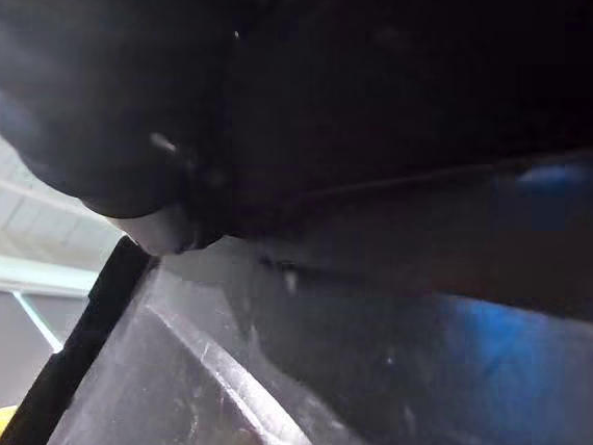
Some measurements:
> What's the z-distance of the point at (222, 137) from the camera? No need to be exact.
6 cm
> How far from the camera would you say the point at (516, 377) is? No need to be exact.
5 cm
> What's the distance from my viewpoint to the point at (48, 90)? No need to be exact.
4 cm
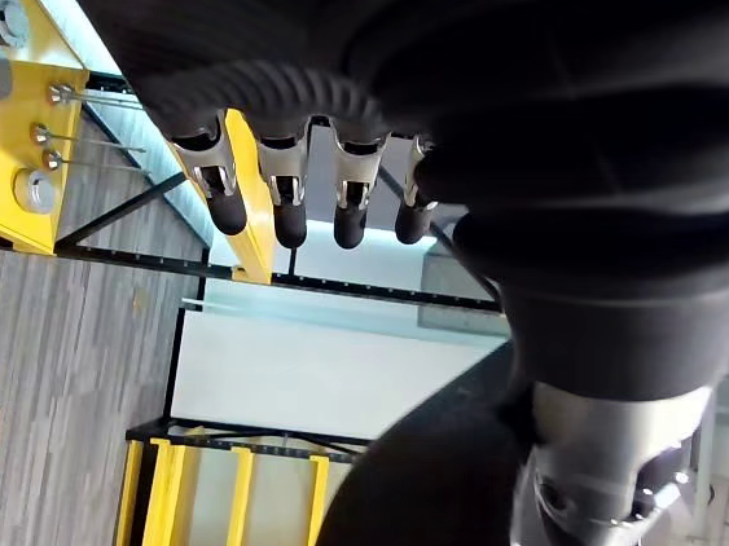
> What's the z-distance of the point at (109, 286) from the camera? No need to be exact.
149 cm
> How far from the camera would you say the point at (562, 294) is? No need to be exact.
6 cm
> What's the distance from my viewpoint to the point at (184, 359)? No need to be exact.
223 cm
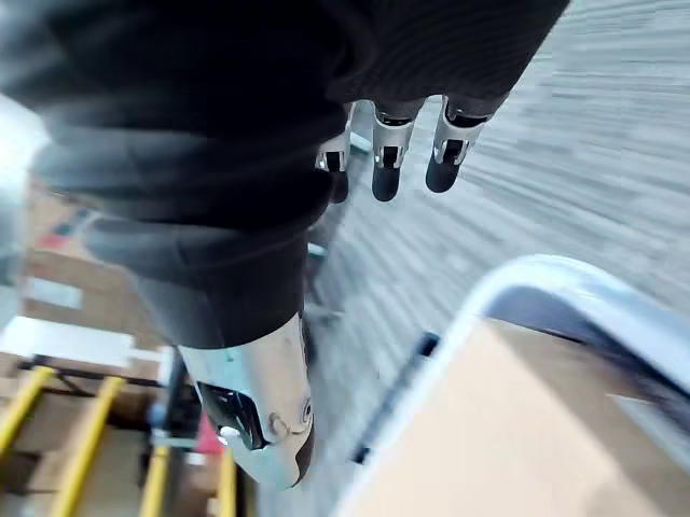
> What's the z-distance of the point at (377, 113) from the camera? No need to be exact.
15 cm
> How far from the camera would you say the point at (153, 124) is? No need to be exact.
5 cm
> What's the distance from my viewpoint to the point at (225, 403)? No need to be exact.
8 cm
